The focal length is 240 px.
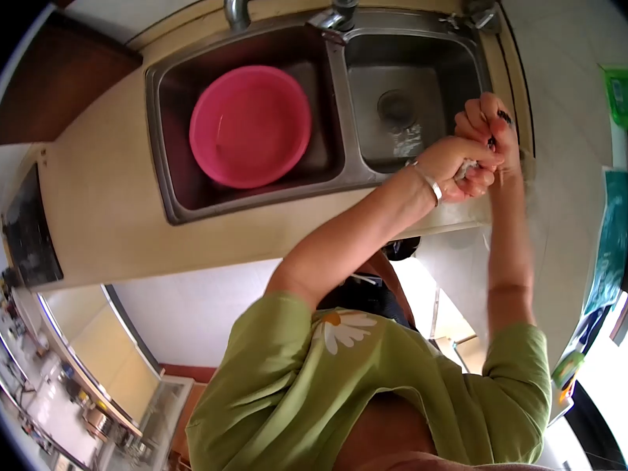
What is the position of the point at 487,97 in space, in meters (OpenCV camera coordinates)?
(0.180, -0.150, 0.175)

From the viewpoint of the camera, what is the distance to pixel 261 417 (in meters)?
0.127

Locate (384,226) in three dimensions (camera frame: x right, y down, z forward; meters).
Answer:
(0.074, -0.010, 0.249)

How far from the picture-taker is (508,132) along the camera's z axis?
0.177 metres

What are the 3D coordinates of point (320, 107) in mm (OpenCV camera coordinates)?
(12, -330, 560)

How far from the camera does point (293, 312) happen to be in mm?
232

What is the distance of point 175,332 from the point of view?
1576 mm

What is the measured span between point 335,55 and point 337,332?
45.5 centimetres

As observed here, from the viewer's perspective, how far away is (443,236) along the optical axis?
38.39 inches

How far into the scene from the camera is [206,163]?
0.524 meters

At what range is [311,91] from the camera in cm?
55.0

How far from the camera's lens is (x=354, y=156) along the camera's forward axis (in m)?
0.420

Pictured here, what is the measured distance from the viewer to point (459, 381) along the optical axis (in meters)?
0.184
